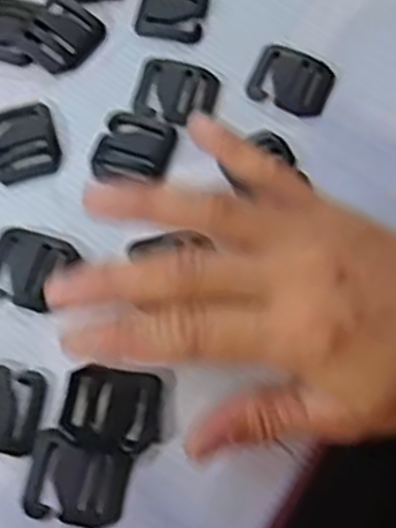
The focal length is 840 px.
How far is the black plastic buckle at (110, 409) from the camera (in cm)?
30.8
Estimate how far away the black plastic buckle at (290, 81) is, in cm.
37.0
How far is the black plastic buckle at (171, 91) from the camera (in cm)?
36.5
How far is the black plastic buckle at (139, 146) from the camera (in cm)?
35.2
